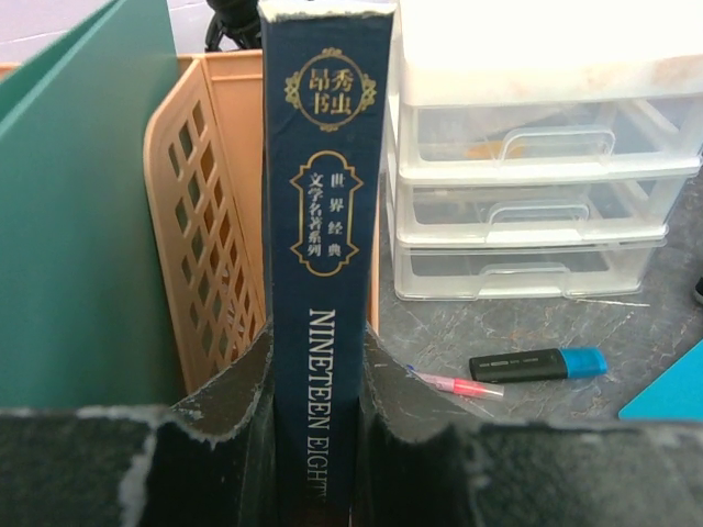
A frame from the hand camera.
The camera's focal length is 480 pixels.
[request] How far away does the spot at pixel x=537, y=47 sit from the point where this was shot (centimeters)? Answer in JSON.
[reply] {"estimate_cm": 36.7}
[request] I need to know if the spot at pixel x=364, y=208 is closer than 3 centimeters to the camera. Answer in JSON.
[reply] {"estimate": false}
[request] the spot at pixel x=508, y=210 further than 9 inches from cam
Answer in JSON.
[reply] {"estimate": true}
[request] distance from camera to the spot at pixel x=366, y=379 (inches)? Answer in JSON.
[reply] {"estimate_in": 3.7}
